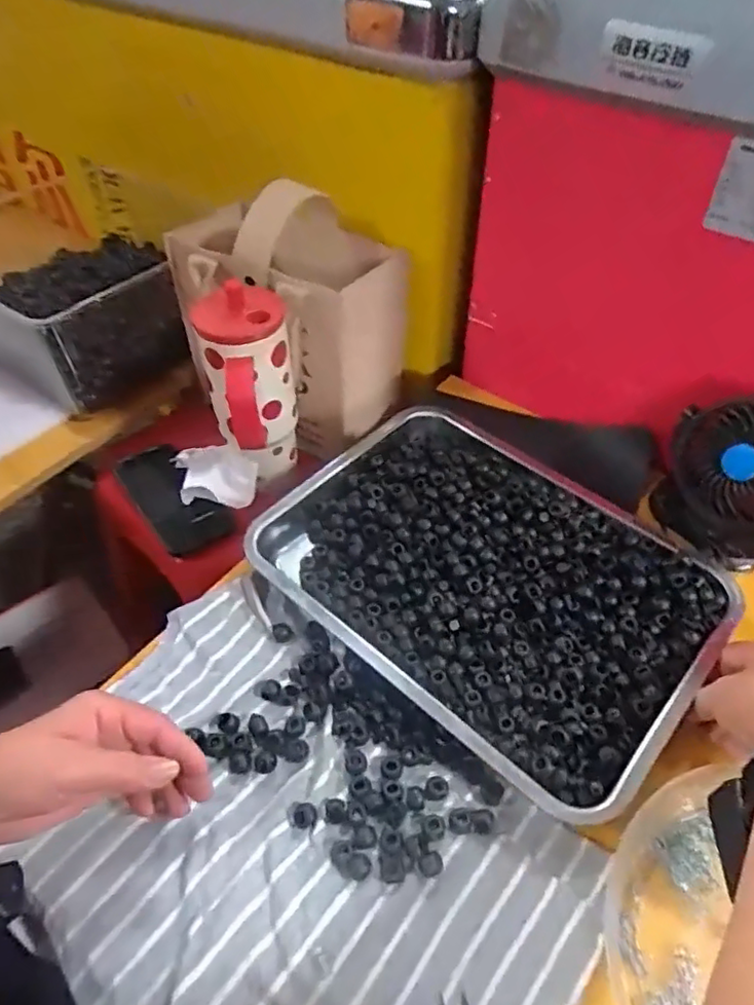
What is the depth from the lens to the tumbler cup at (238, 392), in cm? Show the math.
Edge pixels: (227, 280), (278, 476)
Physical span across the view ~ 20.2 cm
Span in pixels = sqrt((278 - 227)**2 + (476 - 280)**2) = 203 px
Focal length ~ 650 px
Depth = focal length * physical span / span in pixels = 650 * 20.2 / 203 = 64.7 cm
